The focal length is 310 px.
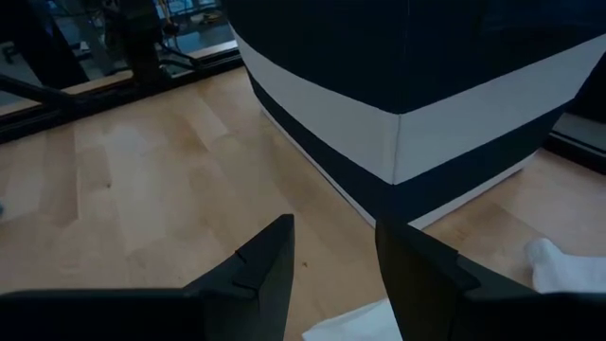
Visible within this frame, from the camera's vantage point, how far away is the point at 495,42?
7.09 inches

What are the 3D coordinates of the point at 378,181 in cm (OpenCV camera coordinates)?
(5.3, 0.7, 24.3)

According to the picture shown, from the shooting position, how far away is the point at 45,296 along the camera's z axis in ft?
0.118

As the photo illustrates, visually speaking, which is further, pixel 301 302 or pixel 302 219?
pixel 302 219

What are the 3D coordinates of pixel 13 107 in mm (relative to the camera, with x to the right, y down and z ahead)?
(-557, -121, 579)

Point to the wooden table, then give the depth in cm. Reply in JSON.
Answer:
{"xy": [143, 190], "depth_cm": 38.6}

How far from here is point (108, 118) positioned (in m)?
0.544

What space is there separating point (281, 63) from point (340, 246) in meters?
0.180

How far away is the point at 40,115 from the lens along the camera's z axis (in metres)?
0.542

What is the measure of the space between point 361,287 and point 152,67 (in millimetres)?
568

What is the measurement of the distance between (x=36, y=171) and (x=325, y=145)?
430 mm

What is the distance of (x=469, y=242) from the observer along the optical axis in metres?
0.289

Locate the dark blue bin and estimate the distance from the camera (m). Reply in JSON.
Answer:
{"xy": [398, 105], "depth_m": 0.178}

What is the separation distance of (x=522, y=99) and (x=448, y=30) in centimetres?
13.0

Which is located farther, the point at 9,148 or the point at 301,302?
the point at 9,148

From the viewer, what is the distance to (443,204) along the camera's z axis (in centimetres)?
29.2

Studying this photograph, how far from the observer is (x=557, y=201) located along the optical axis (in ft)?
1.036

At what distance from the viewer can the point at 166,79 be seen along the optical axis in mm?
606

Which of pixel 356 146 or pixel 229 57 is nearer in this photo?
pixel 356 146
